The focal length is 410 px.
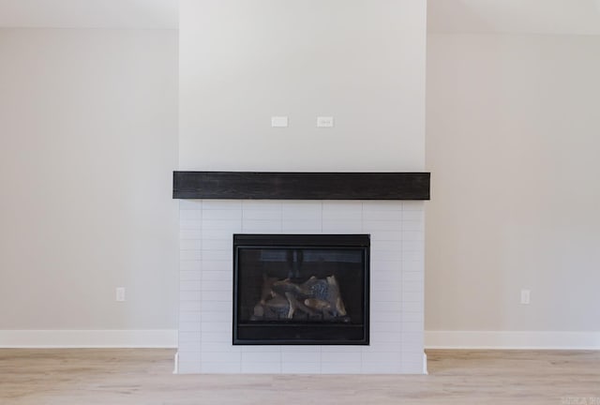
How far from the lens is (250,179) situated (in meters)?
2.77

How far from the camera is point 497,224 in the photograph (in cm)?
334

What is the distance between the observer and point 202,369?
2.79 m

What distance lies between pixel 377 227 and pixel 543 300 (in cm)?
167

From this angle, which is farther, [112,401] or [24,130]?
[24,130]

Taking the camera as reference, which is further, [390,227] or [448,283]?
[448,283]

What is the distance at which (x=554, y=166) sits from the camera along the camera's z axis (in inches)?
132

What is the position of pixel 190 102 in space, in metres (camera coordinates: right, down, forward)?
(-0.75, -0.68, 2.79)

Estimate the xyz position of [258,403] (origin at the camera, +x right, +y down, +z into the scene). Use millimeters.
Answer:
(-246, 1184, 2396)

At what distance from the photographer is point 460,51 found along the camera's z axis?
333cm

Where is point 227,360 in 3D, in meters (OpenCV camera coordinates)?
(-0.50, 1.09, 2.80)

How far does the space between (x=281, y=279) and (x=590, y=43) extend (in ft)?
10.3

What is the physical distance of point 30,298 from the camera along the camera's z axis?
10.8 ft

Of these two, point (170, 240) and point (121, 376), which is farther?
point (170, 240)

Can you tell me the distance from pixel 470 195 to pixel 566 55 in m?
1.39

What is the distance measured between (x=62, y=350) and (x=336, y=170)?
2575 mm

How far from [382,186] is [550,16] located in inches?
73.1

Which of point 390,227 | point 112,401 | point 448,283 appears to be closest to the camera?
point 112,401

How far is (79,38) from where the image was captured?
331cm

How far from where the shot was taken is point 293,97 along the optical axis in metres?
2.81

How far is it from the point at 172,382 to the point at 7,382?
107cm

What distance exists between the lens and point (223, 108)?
2.80 m

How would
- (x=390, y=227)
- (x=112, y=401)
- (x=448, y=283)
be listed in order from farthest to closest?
(x=448, y=283), (x=390, y=227), (x=112, y=401)
